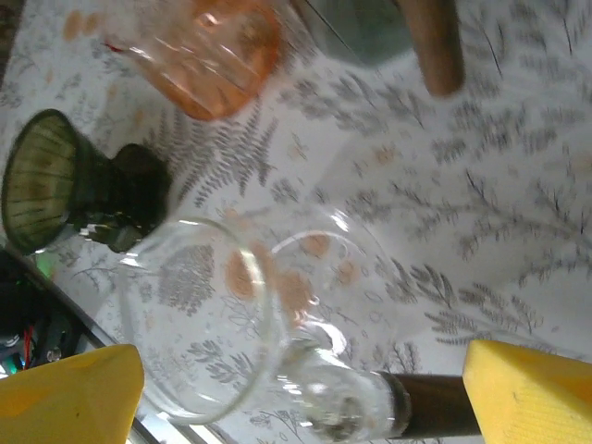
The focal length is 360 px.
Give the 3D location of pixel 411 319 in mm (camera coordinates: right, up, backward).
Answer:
(62, -54, -199)

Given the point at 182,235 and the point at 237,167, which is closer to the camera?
the point at 237,167

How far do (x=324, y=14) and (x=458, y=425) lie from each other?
0.193 meters

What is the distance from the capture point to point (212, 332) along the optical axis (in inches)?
10.51

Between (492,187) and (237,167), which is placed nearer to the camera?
(492,187)

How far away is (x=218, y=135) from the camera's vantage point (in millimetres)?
286

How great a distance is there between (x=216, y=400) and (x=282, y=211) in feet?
0.472

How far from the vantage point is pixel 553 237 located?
0.171m

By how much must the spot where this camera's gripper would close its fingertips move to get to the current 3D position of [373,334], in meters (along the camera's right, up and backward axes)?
(0.042, -0.029, -0.115)

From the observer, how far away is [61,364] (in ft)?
0.258

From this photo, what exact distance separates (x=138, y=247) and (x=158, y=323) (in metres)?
0.067

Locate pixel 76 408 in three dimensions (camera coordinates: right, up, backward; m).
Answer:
(-0.042, -0.035, -0.068)

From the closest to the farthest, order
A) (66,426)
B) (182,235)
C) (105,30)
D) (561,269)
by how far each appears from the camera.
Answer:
(66,426)
(561,269)
(182,235)
(105,30)

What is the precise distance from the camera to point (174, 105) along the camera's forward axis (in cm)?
31.6

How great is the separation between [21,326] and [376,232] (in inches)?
14.83

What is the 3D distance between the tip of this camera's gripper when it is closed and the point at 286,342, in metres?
0.149

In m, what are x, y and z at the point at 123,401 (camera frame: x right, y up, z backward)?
(-0.042, -0.043, -0.085)

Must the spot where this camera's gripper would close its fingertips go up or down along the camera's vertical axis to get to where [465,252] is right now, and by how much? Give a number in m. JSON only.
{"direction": "up", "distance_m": 0.019}

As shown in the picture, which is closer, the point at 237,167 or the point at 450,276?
the point at 450,276

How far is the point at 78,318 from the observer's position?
1.148 feet

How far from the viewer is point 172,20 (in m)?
0.320

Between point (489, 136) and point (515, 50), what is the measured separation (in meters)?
0.047

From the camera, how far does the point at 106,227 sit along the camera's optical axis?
25.6 cm

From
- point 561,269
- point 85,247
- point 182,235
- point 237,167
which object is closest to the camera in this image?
point 561,269

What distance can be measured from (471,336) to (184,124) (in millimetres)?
264

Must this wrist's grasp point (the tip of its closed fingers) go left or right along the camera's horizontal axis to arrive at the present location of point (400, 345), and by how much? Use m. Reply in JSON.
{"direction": "right", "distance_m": 0.055}

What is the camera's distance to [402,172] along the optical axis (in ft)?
0.690
